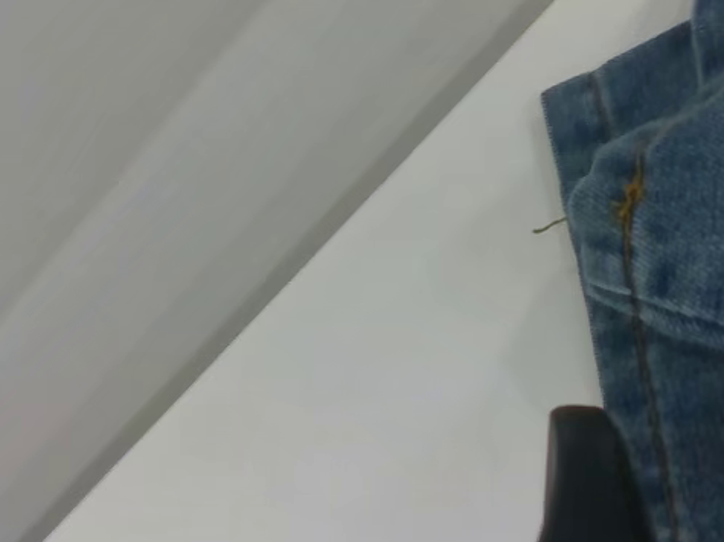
Depth estimate for the surface at (x=218, y=134), please.
(1) 56cm
(2) 34cm
(3) 91cm
=> 2
How far from the camera would you say the surface at (x=358, y=405) is?
(1) 63cm
(2) 14cm
(3) 29cm
=> 3
The surface at (x=535, y=481) or the surface at (x=293, y=159), which one's closer?
(1) the surface at (x=293, y=159)
(2) the surface at (x=535, y=481)
=> 2
